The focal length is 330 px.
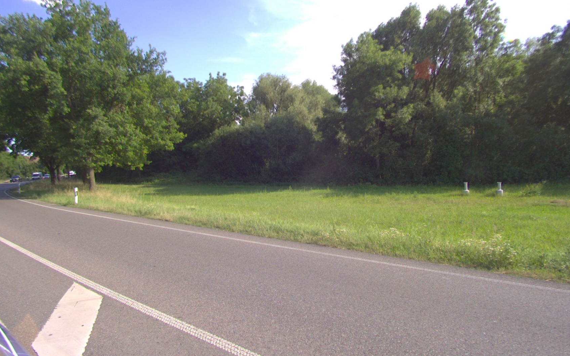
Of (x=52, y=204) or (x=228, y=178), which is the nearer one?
(x=52, y=204)

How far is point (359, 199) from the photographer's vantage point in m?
23.6

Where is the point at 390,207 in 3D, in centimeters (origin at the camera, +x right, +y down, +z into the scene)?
(568, 156, 1835)

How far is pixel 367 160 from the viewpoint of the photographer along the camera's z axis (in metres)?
43.7

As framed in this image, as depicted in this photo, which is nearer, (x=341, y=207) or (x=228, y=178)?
(x=341, y=207)

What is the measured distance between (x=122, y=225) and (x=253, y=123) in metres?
32.1

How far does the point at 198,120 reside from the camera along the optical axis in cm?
5753

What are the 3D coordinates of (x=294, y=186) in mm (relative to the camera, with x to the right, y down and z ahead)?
(1008, 957, 37966)

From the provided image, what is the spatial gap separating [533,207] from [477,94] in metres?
25.0

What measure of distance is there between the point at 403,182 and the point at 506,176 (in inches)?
332

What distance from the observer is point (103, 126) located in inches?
969

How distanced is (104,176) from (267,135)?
45.9m

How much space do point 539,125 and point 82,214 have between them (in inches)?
1599

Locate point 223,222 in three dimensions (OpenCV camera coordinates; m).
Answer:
(-1.91, 1.35, 10.40)

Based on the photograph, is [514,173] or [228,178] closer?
[514,173]

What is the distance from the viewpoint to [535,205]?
57.7 ft

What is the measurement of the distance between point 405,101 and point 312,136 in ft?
35.2

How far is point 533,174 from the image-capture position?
28.8 meters

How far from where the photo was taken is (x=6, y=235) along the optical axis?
8.70m

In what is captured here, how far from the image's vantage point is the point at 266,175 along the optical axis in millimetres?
41432

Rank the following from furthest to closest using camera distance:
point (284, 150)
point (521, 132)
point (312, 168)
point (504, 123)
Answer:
1. point (284, 150)
2. point (312, 168)
3. point (521, 132)
4. point (504, 123)

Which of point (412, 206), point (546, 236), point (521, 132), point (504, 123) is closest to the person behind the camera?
point (546, 236)

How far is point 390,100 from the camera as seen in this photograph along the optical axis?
32.0 m
